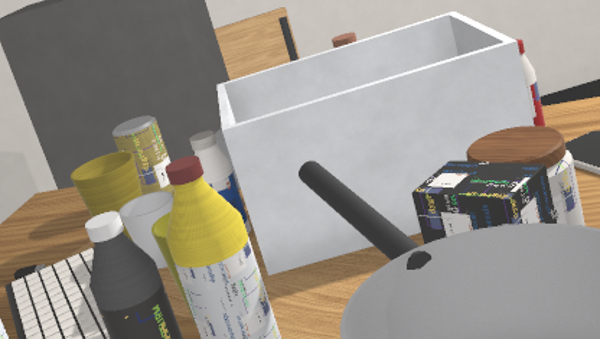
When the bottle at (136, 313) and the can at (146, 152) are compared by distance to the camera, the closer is the bottle.
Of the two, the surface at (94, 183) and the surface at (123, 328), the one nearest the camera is the surface at (123, 328).
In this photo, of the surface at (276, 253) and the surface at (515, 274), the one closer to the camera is the surface at (515, 274).
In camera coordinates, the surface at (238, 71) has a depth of 112.4 inches.
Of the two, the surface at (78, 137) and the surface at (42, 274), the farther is the surface at (78, 137).
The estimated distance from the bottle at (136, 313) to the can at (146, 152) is 19.4 inches.
